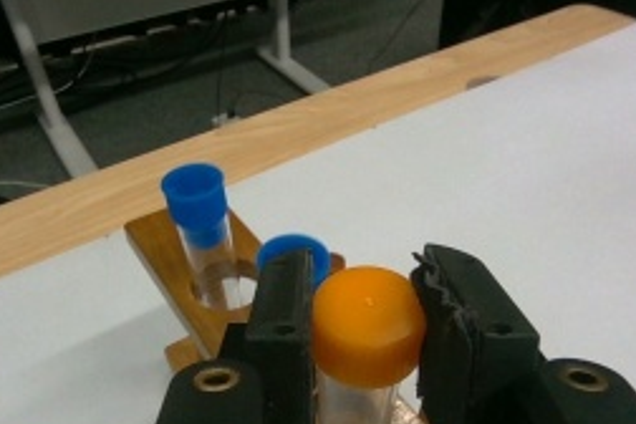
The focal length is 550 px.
**what's the real distance the orange-capped tube at [369, 324] to the blue-capped tube at [195, 190]
Tell me briefly.**
7.6 centimeters

**Estimate the blue-capped tube at [195, 190]'s real width, not how big it looks in the image. Tell me briefly.**
1.3 centimeters

**From end to end, how long is the blue-capped tube at [195, 190]? Tell me briefly.**
Approximately 4.2 centimeters.

**Distance of the orange-capped tube at [369, 324] from the lens? Answer in a sentence.**
I'd estimate 8.5 centimeters.

